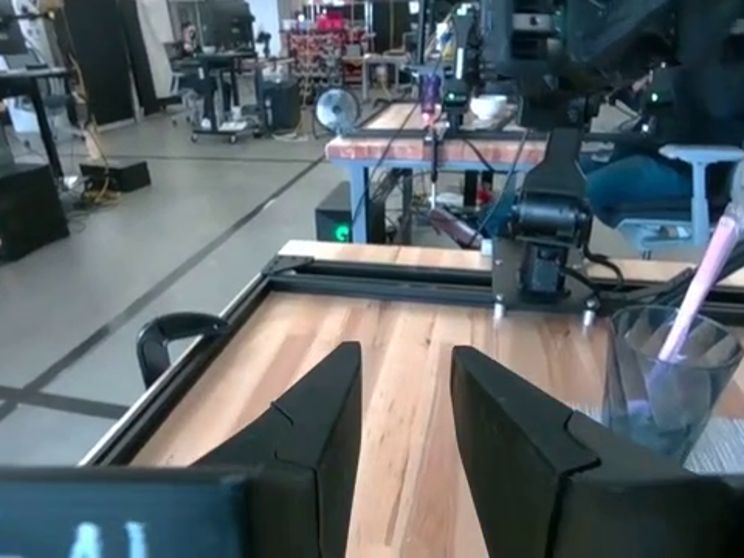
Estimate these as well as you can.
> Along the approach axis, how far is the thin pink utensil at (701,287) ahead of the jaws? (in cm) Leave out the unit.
16
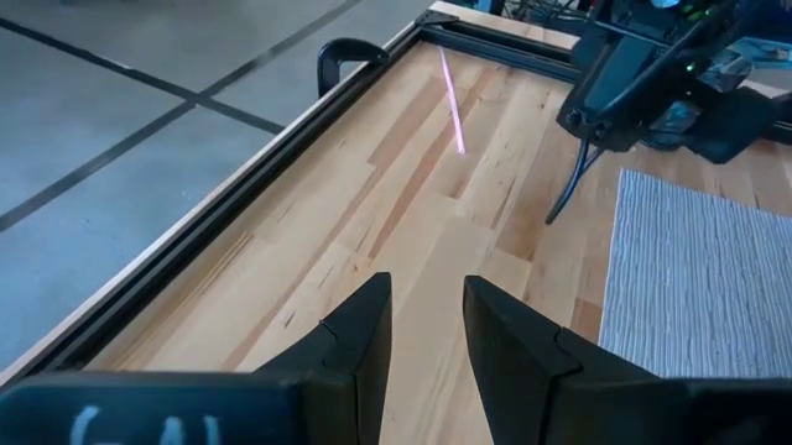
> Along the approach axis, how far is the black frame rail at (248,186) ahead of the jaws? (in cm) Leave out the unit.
29
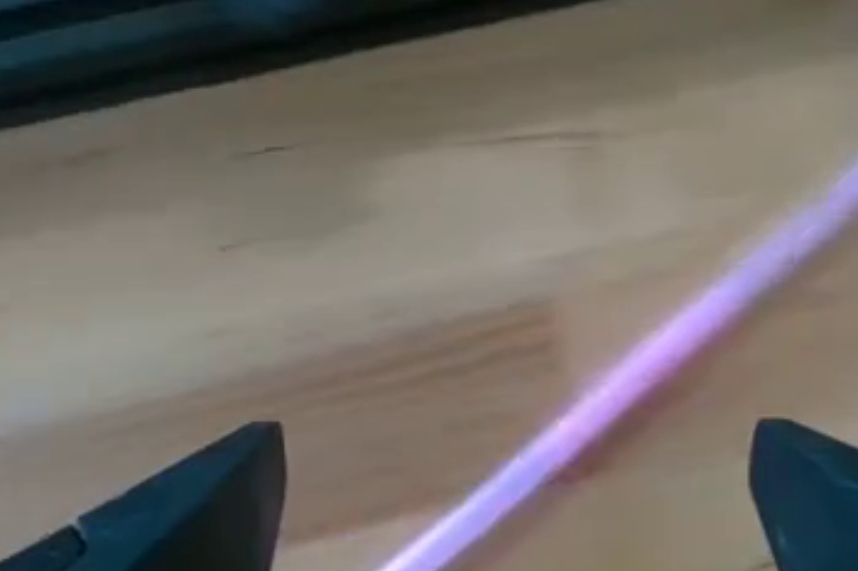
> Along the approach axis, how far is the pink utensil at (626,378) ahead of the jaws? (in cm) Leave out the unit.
5
